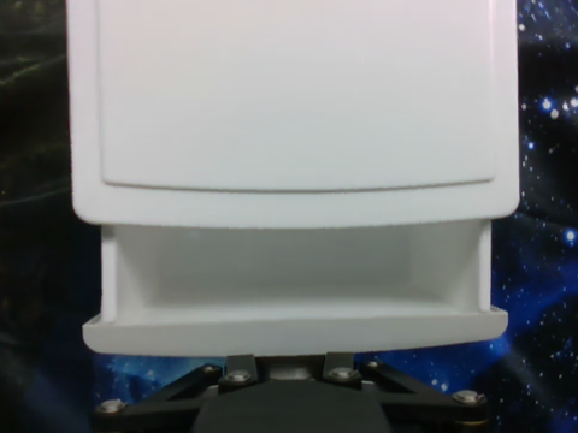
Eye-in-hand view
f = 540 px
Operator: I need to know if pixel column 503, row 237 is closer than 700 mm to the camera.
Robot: yes
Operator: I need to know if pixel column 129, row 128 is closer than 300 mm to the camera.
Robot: yes
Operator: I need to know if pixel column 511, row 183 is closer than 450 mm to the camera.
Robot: yes
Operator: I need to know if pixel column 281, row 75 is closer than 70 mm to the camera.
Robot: no
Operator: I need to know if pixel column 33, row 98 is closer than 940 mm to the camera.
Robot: yes
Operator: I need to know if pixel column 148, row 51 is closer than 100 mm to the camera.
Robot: no
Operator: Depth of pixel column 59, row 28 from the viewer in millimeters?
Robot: 377 mm
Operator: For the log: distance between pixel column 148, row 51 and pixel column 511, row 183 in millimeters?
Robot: 127 mm
